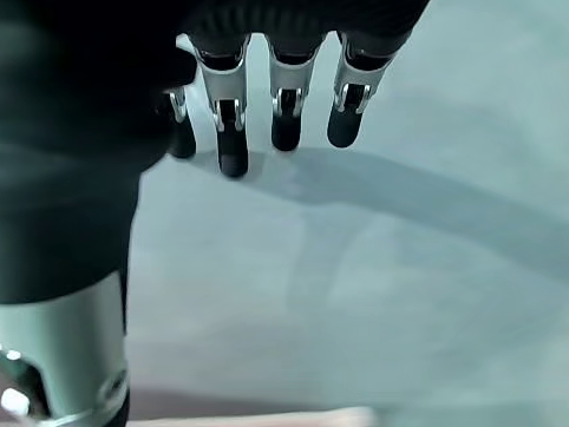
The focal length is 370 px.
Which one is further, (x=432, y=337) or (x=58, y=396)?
(x=432, y=337)

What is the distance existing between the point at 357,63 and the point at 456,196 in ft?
0.500

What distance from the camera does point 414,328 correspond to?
0.261 m

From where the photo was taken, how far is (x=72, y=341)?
67 millimetres

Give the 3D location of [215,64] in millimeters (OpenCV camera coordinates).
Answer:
(-22, -46, 114)

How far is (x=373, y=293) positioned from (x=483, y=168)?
4.09 inches

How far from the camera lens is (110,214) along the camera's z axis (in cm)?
6.2

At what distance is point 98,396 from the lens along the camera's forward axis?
0.076m

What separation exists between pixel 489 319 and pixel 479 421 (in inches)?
4.06

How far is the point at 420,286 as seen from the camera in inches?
9.90

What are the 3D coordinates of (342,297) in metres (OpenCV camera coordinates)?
(0.036, 0.052, 0.231)

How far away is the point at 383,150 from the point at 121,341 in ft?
0.562

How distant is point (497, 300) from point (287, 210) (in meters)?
0.189

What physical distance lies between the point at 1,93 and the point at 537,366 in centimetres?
40.5

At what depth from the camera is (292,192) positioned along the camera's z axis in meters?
0.198

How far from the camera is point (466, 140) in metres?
0.229

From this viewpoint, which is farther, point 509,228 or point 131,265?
point 509,228

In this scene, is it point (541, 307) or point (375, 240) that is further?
point (541, 307)

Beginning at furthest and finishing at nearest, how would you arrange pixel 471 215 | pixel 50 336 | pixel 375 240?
pixel 471 215
pixel 375 240
pixel 50 336

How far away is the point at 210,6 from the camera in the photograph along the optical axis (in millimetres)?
62

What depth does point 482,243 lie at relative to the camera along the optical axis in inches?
10.25

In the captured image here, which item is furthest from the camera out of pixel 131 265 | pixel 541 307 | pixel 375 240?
pixel 541 307

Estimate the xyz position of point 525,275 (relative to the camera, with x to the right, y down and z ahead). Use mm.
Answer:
(179, 46, 287)
